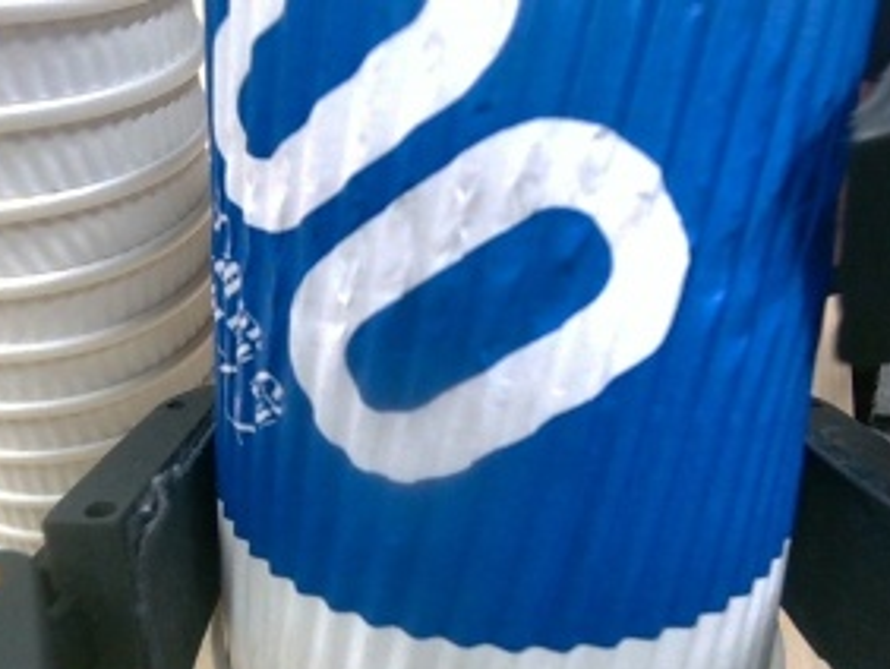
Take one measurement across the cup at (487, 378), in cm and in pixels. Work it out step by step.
Real span ≈ 5.3 cm
Endpoints: (219, 378), (809, 378)
Span in pixels = 809 - 219 = 590 px
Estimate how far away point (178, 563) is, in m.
0.07
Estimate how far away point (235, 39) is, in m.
0.05
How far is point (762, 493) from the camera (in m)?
0.06
